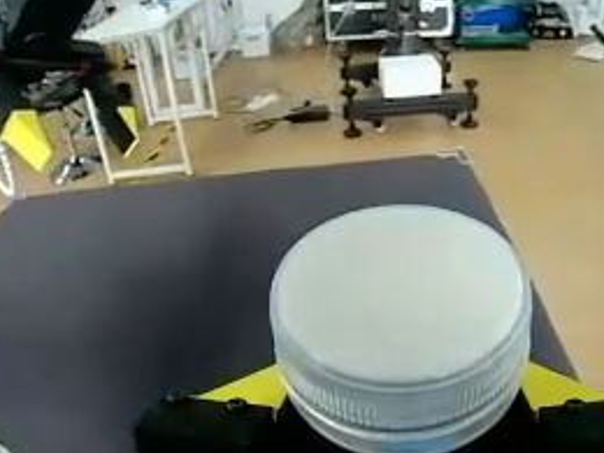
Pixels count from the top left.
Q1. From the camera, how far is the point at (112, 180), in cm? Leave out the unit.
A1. 235.4

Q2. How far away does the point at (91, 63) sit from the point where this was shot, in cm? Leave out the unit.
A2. 38.3

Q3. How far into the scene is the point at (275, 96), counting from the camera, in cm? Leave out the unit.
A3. 303.3

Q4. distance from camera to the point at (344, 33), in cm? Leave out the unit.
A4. 338.4

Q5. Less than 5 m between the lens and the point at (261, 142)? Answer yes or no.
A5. yes

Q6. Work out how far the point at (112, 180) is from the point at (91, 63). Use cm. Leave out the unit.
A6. 212.1

